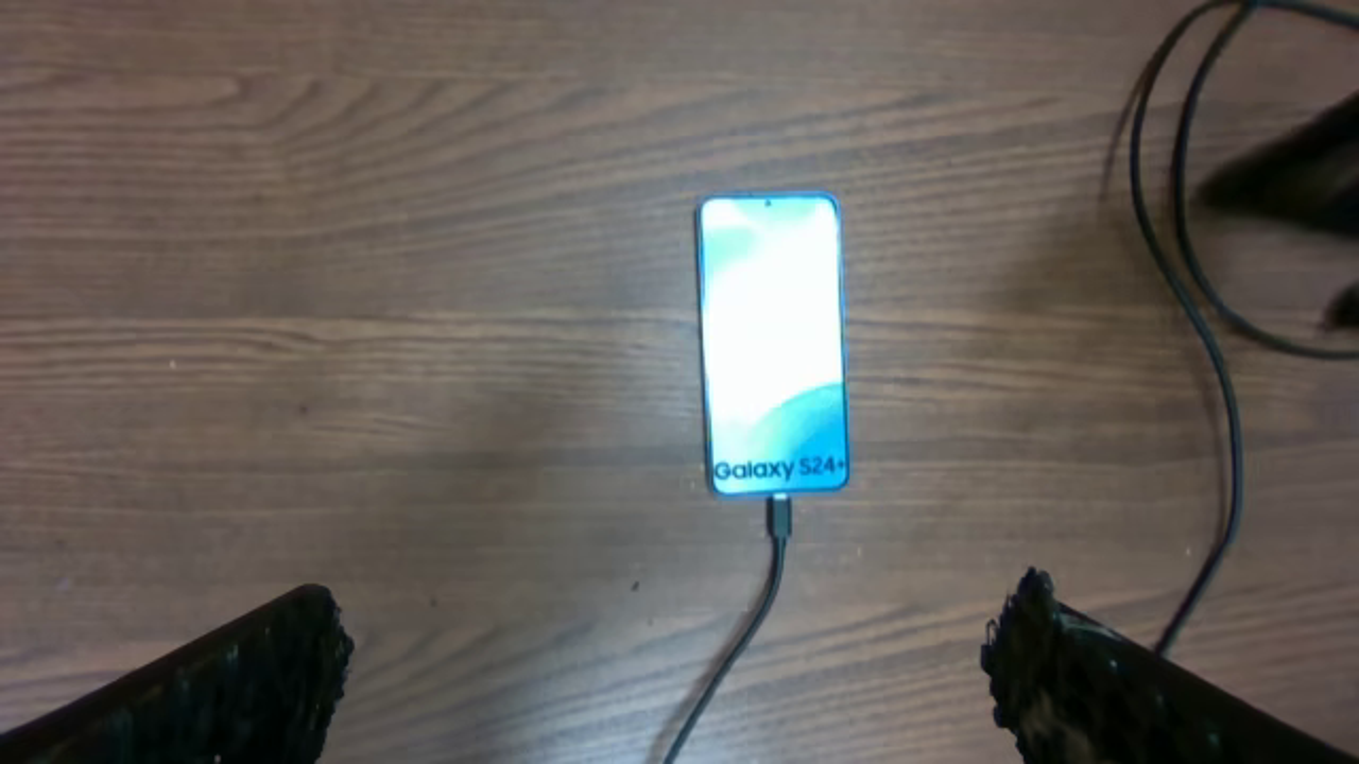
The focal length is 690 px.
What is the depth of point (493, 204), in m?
0.36
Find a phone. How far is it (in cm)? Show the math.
Pixel: (771, 279)
Edges: (767, 195), (778, 492)
Apparent span = √((778 - 767)² + (492 - 195)²) = 297 px
True span ≈ 15.6 cm
Distance = focal length · true span / apparent span = 690 · 15.6 / 297 = 36.2 cm
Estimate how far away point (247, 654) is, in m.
0.07
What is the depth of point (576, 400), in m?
0.36
